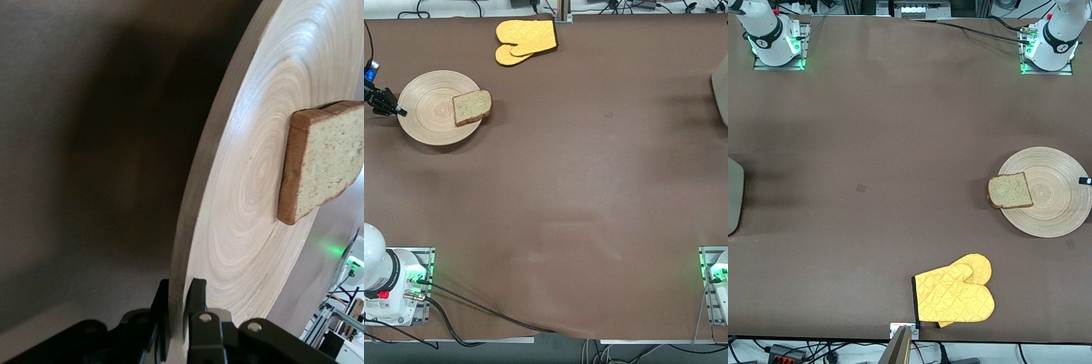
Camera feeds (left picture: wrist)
Operator: i need the depth for the bread at (327, 155)
Options: 0.410 m | 0.266 m
Robot: 0.266 m
Operator: distance camera point (220, 193)
Options: 0.196 m | 0.406 m | 0.094 m | 0.045 m
Robot: 0.196 m
Operator: depth of the plate at (245, 228)
Options: 0.251 m | 0.393 m
Robot: 0.251 m
Operator: What's the camera's distance to point (56, 134)?
Options: 0.051 m | 0.032 m | 0.082 m | 0.131 m
Robot: 0.131 m
Operator: Checking: how far is point (88, 127) from my camera right now?
Options: 0.140 m | 0.094 m | 0.209 m
Robot: 0.140 m
